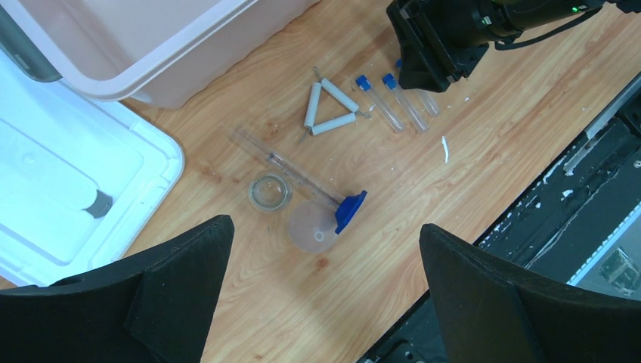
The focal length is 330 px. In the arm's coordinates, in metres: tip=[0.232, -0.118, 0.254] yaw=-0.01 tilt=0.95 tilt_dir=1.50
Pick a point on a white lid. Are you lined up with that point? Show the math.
White lid: at (81, 147)
Spot straight below the gripper: (310, 215)
Gap right in the picture ~ -0.263 m
Gap up in the picture ~ 0.072 m
Picture right, in the arm's axes = (cos(yaw), sin(yaw)) = (cos(-0.01), sin(-0.01)) = (1.000, -0.010)
Picture up, in the arm's axes = (-sin(yaw), cos(yaw)) = (0.010, 1.000)
Move = gap right * picture right + gap up * picture up = -0.263 * (1.000, -0.010) + 0.072 * (0.010, 1.000) = (-0.262, 0.075) m
New position = tip + move = (0.232, -0.118) + (-0.262, 0.075) = (-0.030, -0.043) m
Distance to move = sqrt((-0.262)**2 + 0.075**2) = 0.273 m
Lined up (within 0.02 m)? 0.273 >= 0.02, so no
